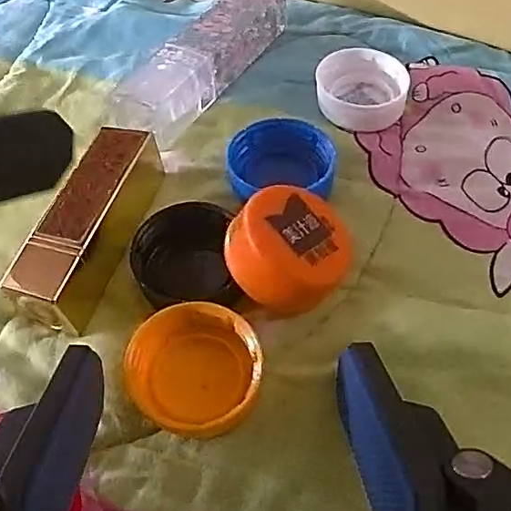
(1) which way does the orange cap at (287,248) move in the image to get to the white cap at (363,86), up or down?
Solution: up
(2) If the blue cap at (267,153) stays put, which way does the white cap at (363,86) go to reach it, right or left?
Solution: left
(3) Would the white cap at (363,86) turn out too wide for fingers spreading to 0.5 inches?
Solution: yes
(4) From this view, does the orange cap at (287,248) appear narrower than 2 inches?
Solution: yes
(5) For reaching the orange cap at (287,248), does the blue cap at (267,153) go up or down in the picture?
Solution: down
